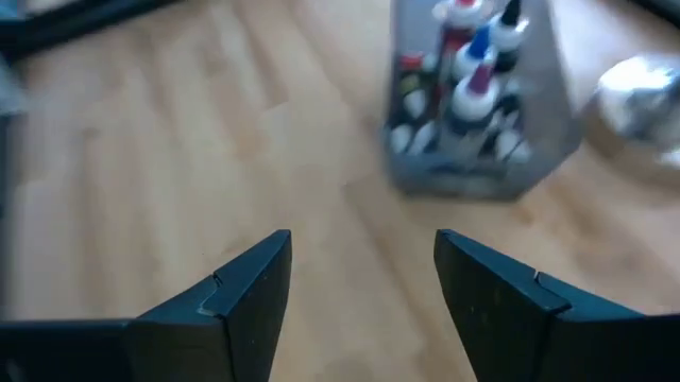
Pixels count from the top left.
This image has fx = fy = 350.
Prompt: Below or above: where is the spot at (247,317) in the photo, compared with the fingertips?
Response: Below.

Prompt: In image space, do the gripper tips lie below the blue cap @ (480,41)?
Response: Yes.

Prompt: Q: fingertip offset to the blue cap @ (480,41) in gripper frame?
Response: Right 90 millimetres / up 69 millimetres / forward 171 millimetres.

